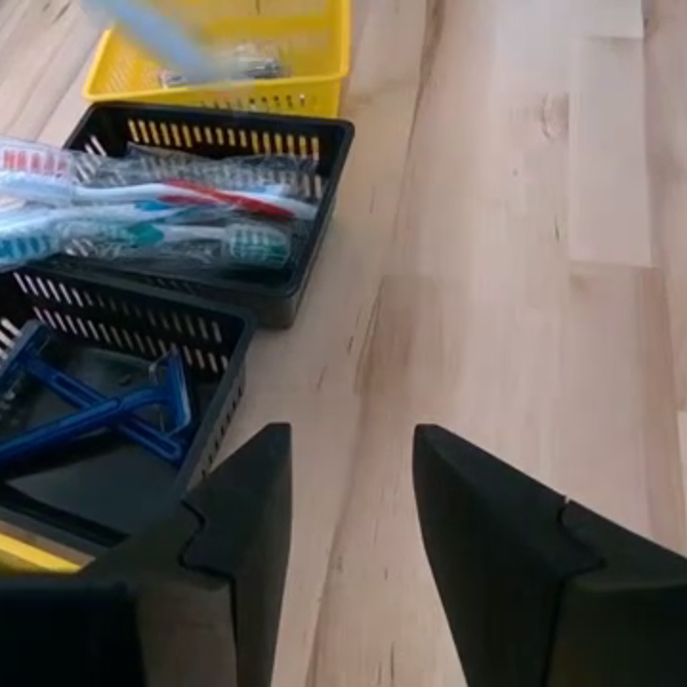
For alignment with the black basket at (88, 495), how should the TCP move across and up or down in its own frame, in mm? left by 108, down by 105
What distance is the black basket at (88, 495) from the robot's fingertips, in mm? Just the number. 211
